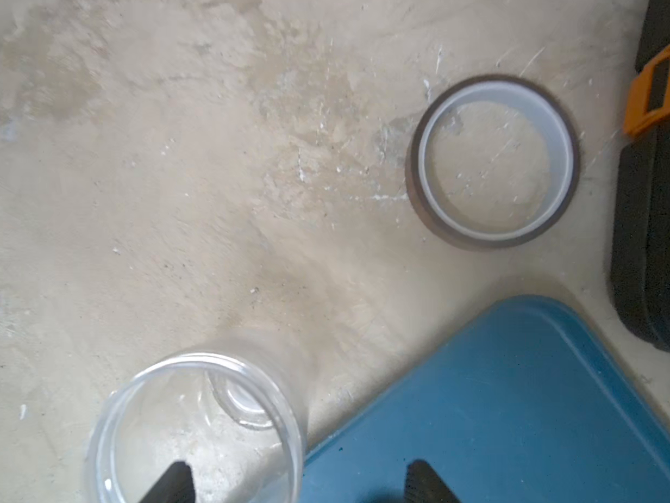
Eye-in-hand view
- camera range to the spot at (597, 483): 0.214m.
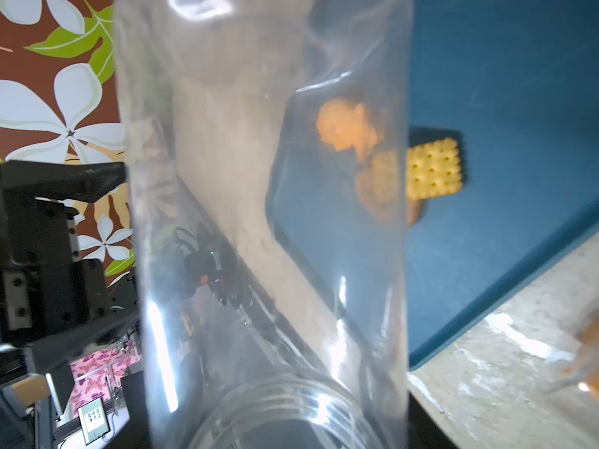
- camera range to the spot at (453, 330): 0.190m.
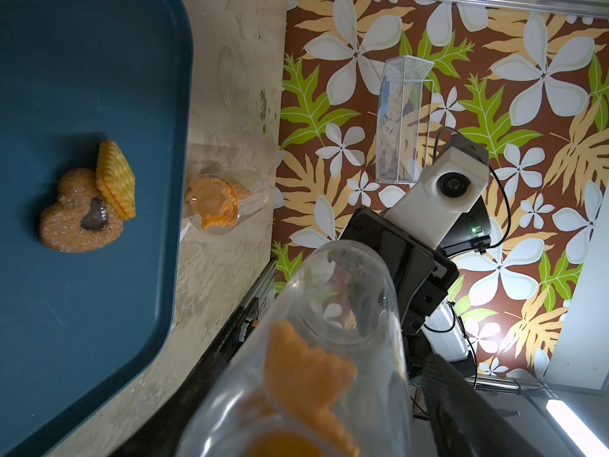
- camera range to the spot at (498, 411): 0.696m.
